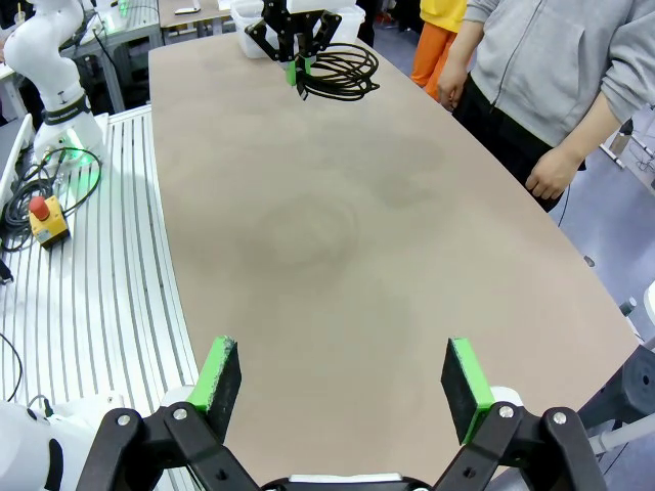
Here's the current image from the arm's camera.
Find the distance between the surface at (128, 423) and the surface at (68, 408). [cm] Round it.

53 cm

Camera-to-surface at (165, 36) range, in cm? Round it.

165 cm

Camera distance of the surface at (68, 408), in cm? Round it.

44 cm

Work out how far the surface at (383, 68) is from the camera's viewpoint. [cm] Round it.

85 cm

